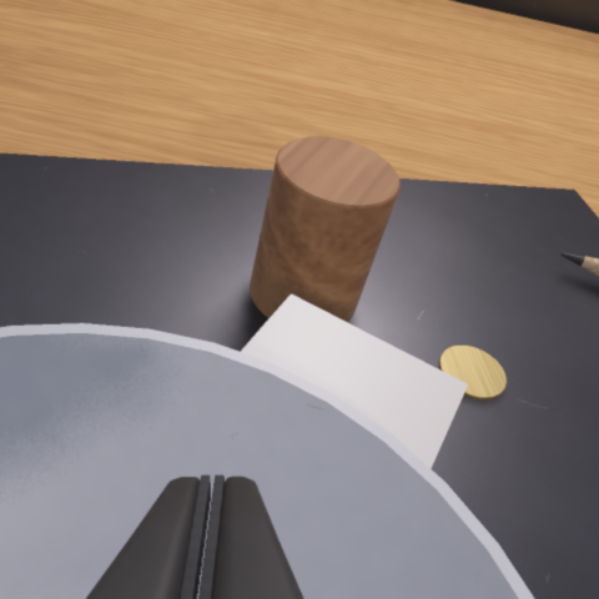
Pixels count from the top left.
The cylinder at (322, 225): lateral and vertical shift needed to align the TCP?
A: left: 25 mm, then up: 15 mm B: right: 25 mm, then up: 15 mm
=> B
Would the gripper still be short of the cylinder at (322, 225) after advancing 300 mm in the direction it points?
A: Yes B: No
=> B
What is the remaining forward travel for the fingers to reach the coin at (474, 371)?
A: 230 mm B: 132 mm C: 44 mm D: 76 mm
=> B
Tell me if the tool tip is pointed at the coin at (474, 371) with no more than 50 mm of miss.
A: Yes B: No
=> B
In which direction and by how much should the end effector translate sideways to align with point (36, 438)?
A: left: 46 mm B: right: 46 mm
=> A
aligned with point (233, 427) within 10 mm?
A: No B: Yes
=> A
